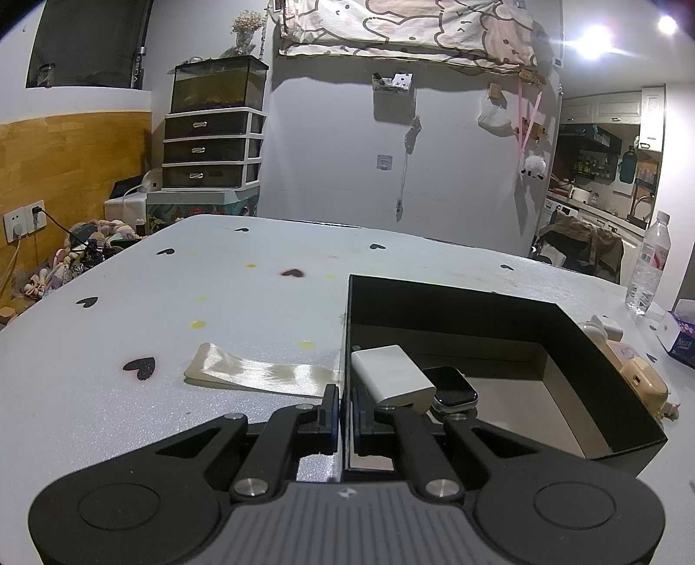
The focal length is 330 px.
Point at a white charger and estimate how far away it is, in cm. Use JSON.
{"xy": [393, 373], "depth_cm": 20.9}
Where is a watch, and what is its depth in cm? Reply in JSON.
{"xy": [451, 384], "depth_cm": 22.8}
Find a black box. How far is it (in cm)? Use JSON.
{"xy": [608, 391], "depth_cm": 17.0}
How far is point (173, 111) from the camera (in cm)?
83.5
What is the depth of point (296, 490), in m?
0.054
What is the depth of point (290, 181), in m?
1.133
